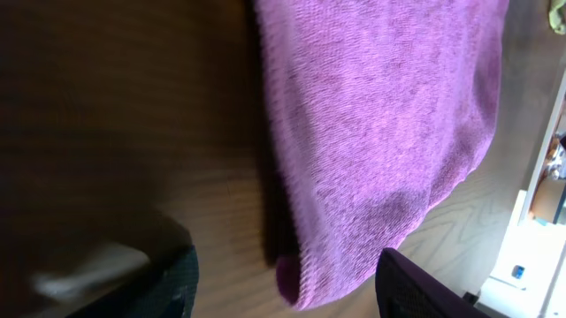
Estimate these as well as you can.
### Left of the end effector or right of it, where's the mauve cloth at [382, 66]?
right

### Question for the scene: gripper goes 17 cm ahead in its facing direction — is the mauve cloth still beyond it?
nope

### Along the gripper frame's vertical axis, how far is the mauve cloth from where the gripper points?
5.1 cm up

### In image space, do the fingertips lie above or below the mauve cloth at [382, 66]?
below

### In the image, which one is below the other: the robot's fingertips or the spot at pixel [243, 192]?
the robot's fingertips

